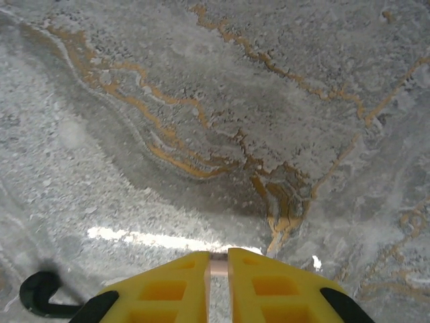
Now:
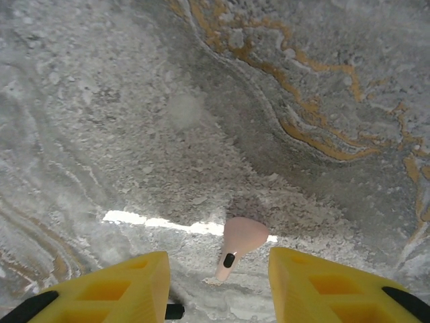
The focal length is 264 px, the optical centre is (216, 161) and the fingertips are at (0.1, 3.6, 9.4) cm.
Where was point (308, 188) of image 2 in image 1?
[177, 200]
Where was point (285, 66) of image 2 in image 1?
[145, 100]
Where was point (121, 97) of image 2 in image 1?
[20, 122]
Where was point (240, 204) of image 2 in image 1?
[124, 214]
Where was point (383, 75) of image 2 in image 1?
[222, 107]
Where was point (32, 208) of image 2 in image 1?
out of view
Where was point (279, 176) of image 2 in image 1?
[152, 190]
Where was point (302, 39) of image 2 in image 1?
[155, 78]
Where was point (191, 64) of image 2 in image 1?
[73, 97]
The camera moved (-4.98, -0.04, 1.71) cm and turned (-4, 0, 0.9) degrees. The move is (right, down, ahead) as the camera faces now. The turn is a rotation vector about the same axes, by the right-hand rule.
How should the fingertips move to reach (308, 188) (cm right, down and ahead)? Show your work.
In image 1: (177, 200)
Lens distortion: small
Corrected for the turn = (177, 200) rotated by (4, 0, -0.9) degrees = (178, 182)
Disparity in x = 178 - 308 = -130 px
Pixels from centre = 178 - 216 = -38 px
Depth = (focal length * move right - pixels from centre * move ahead) / disparity = (264 * (-4.98) - (-38) * 1.71) / (-130) = (-1314.72 - (-64.98)) / (-130) = -1249.74 / (-130) = 9.6 cm
Right of the camera = (x - centre x) * depth / focal length = (308 - 216) * 9.6 / 264 = 3.3 cm
Down from the camera = (y - centre y) * depth / focal length = (188 - 161) * 9.6 / 264 = 1.0 cm
From the fingertips = (right, down, depth) - fingertips = (3.3, 1.0, 9.6) - (0.1, 3.6, 9.4) = (3.2, -2.6, 0.2) cm
Would closing now pinch that exact spot? no
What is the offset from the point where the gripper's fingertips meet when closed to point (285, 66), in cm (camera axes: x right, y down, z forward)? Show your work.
In image 1: (145, 100)
Lens distortion: small
Corrected for the turn = (145, 100) rotated by (4, 0, -0.9) degrees = (143, 81)
Disparity in x = 143 - 285 = -142 px
Pixels from centre = 143 - 216 = -73 px
Depth = (focal length * move right - pixels from centre * move ahead) / disparity = (264 * (-4.98) - (-73) * 1.71) / (-142) = (-1314.72 - (-124.83)) / (-142) = -1189.89 / (-142) = 8.4 cm
Right of the camera = (x - centre x) * depth / focal length = (285 - 216) * 8.4 / 264 = 2.2 cm
Down from the camera = (y - centre y) * depth / focal length = (66 - 161) * 8.4 / 264 = -3.0 cm
From the fingertips = (right, down, depth) - fingertips = (2.2, -3.0, 8.4) - (0.1, 3.6, 9.4) = (2.1, -6.6, -1.0) cm
Would closing now pinch that exact spot? no
